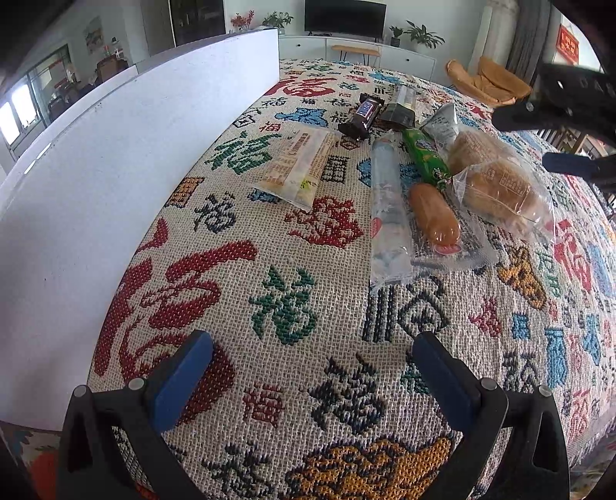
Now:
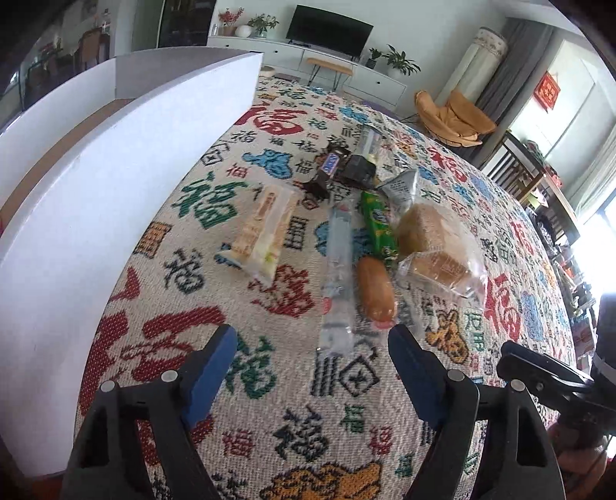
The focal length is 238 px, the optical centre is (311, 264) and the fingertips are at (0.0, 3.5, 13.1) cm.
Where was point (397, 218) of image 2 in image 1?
[445, 154]
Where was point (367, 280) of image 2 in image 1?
[421, 203]
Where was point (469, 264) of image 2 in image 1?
[532, 184]
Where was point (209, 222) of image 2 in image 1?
[242, 168]
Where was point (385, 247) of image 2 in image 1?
[435, 170]
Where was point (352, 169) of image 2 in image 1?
[389, 113]
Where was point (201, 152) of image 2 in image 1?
[233, 119]
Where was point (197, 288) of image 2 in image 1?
[228, 226]
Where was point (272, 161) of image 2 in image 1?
[305, 116]
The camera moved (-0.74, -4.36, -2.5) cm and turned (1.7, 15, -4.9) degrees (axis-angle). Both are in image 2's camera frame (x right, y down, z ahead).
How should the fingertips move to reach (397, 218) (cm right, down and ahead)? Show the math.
Same point in image 1: (445, 154)
Lens distortion: too large to triangulate
Estimated depth ≈ 26.0 cm
Right of the camera ≈ 10.0 cm
Down from the camera ≈ -5.4 cm
From the fingertips = (right, down, depth) - fingertips = (10.0, -5.4, 26.0) - (0.0, 3.5, 13.1) = (10.0, -8.9, 12.9) cm
Would the fingertips close on that exact spot? no
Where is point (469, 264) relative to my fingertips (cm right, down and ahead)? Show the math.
Same point in image 1: (532, 184)
Lens distortion: too large to triangulate
Estimated depth ≈ 17.6 cm
Right of the camera ≈ 13.9 cm
Down from the camera ≈ -0.1 cm
From the fingertips = (right, down, depth) - fingertips = (13.9, -0.1, 17.6) - (0.0, 3.5, 13.1) = (13.9, -3.6, 4.5) cm
Would the fingertips close on that exact spot? no
